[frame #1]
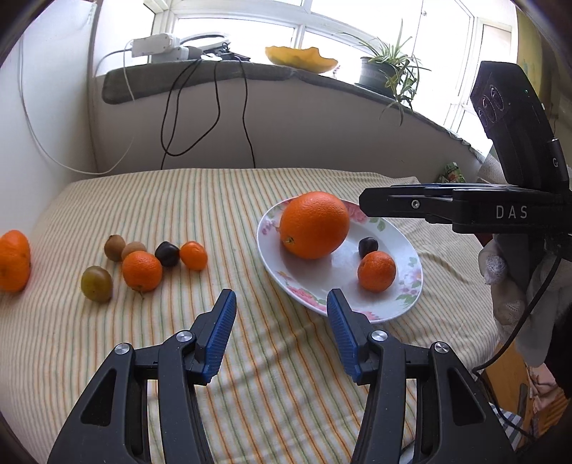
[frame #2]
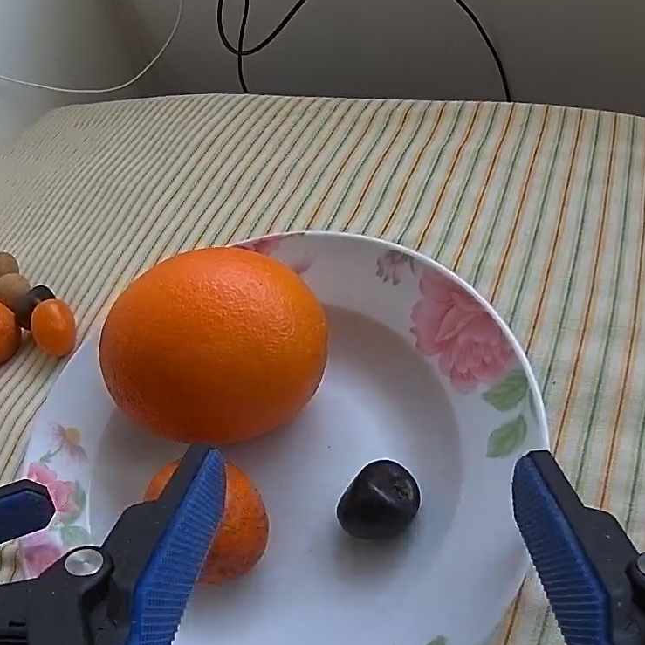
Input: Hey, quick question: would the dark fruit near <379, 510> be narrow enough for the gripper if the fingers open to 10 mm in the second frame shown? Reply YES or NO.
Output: NO.
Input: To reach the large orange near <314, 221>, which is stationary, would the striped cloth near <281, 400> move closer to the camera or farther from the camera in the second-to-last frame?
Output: Farther.
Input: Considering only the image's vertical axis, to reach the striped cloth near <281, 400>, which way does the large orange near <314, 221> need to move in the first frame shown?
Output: Down.
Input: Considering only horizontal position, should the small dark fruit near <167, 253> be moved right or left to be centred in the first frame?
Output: Right.
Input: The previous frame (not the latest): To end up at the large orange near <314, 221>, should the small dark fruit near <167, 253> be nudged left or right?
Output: Right.
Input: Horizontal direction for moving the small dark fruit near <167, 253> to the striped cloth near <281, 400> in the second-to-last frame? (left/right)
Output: Right.
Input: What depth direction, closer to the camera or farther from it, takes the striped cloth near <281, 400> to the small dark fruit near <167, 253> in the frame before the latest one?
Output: Farther.
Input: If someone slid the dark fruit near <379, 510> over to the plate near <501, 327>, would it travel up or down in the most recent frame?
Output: Up.
